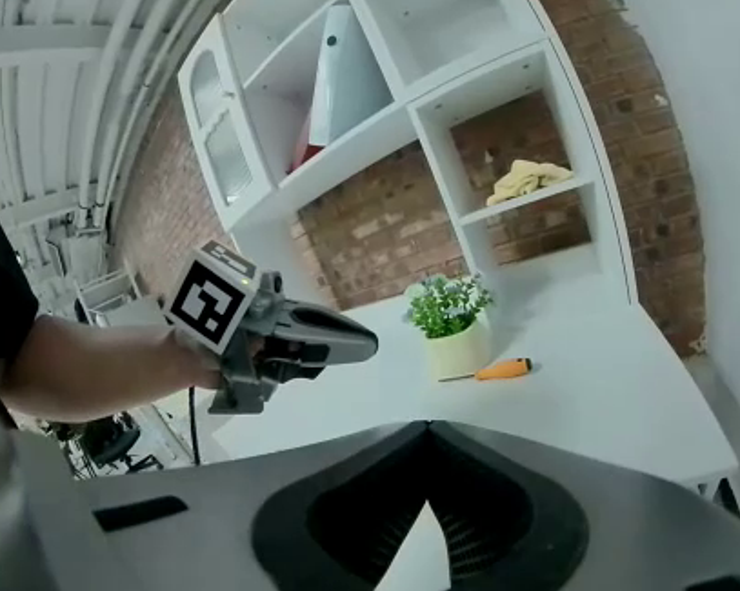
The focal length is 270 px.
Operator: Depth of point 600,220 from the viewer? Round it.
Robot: 39 cm
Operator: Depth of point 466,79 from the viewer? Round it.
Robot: 39 cm
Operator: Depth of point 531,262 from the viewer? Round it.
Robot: 65 cm
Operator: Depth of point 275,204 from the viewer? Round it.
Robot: 84 cm
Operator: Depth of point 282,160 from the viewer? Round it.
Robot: 74 cm
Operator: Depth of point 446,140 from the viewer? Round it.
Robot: 58 cm
